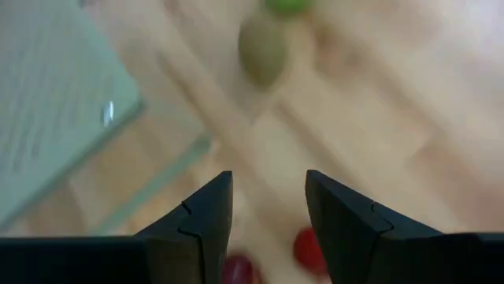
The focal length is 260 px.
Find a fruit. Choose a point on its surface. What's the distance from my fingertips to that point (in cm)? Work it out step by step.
Where the fingertips would meet: pixel (275, 184), depth ≈ 10.9 cm
Fruit: pixel (261, 40), depth ≈ 25.1 cm
Forward = object depth - fingertip depth = 25.1 - 10.9 = 14.2 cm
Right of the fingertips ≈ 0.1 cm
Down from the fingertips ≈ -11.7 cm
Distance = √(forward² + right² + down²) = √(14.2² + 0.1² + (-11.7)²) = 18.4 cm
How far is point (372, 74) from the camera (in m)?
0.270
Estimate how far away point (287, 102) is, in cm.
28.1
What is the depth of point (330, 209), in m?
0.084
